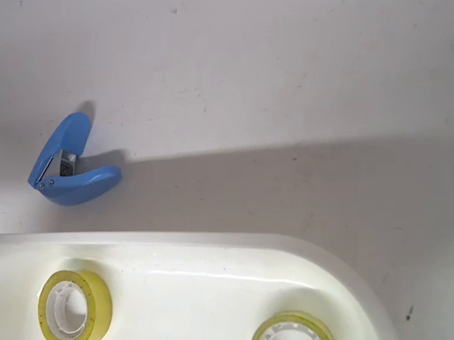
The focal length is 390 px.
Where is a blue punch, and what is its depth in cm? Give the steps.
Location: (68, 188)
Edge pixels: (50, 136), (88, 200)
Size in the image = √((88 - 50)² + (200 - 136)²) = 74 px
True size ≈ 4.8 cm
Distance = focal length × true size / size in the image = 390 × 4.8 / 74 = 25.3 cm
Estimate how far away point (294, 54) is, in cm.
22.4
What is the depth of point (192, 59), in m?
0.252
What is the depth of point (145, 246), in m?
0.209
